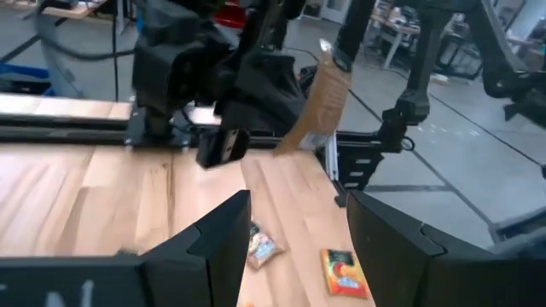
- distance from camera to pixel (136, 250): 38.3 cm
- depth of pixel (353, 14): 51.8 cm
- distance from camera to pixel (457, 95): 464.7 cm
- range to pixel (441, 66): 491.2 cm
